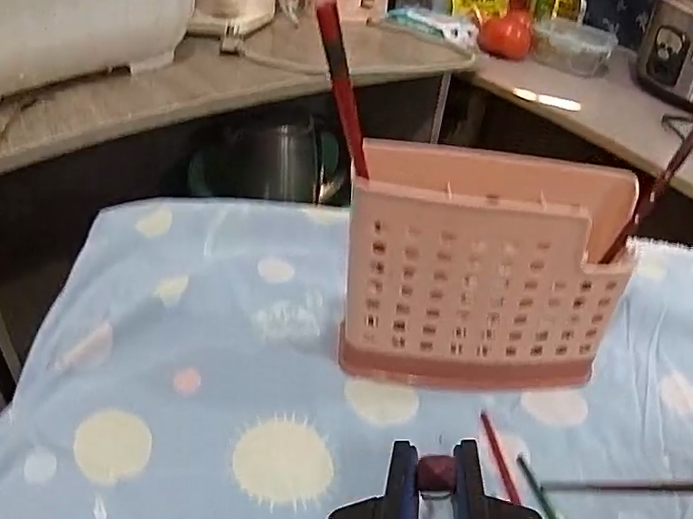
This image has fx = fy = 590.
For my lab report, what is the width of the pink perforated utensil holder at [472, 281]? I need it in centimetres.
Around 18.0cm.
For the dark chopstick at [329, 27] and the pink perforated utensil holder at [472, 281], whose distance to the camera is larger?
The pink perforated utensil holder.
Can you estimate how far the dark chopstick at [329, 27] is from the blue dotted cloth at [181, 436]? I need it in centimetres.
Around 25.2cm.
